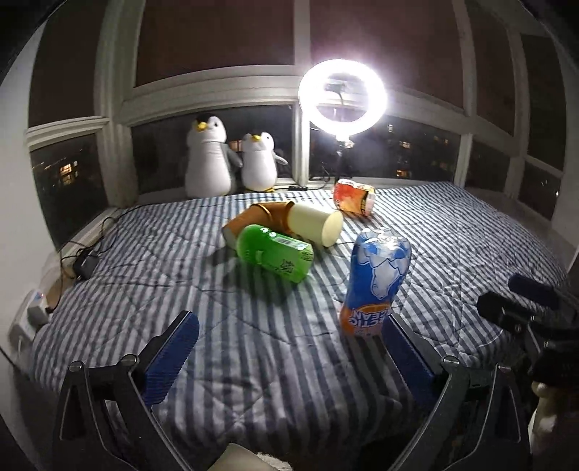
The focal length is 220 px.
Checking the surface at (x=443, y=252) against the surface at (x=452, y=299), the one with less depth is the surface at (x=452, y=299).
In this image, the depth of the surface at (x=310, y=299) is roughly 315 mm.
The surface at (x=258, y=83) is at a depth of 584 mm.
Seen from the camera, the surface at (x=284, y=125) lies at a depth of 737 mm.
